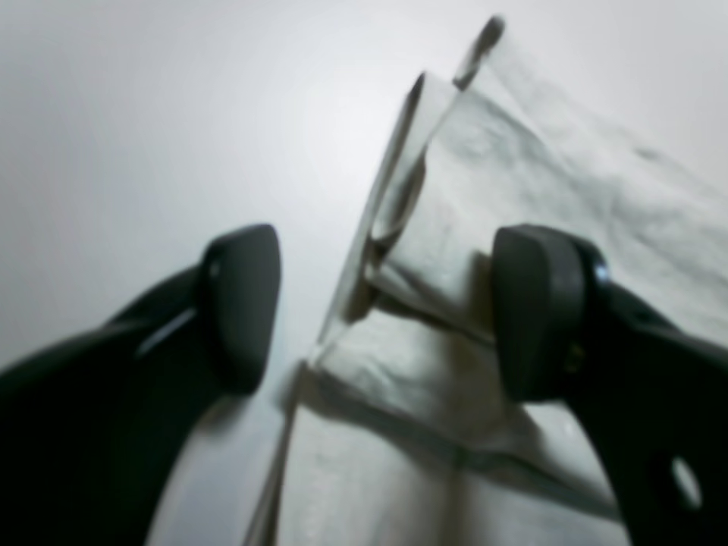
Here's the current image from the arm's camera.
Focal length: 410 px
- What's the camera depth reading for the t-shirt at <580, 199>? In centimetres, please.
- 14.4 centimetres.
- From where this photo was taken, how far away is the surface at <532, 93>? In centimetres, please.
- It's roughly 14.4 centimetres from the lens.
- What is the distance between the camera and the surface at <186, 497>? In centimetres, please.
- I'd say 11.3 centimetres.
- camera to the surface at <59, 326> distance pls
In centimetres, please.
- Approximately 11.4 centimetres.
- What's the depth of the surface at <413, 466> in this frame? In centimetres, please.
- Somewhere near 12.3 centimetres.
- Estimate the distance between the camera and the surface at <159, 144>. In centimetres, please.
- Roughly 12.6 centimetres.
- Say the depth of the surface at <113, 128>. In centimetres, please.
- Depth: 12.4 centimetres.
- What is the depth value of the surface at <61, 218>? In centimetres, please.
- Estimated at 11.8 centimetres.
